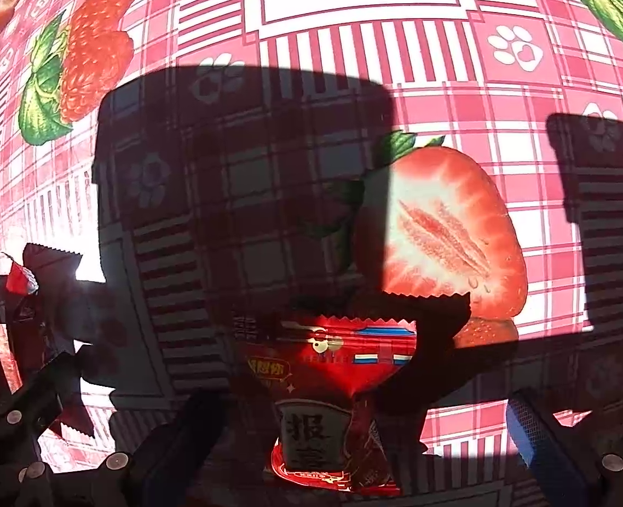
From the lens, the surface at (143, 401) is about 99 millimetres away.
Relative to the camera, the table at (306, 54) sits at a depth of 79 millimetres.
The estimated distance from the table at (306, 54) to the surface at (131, 172) is 59 millimetres.
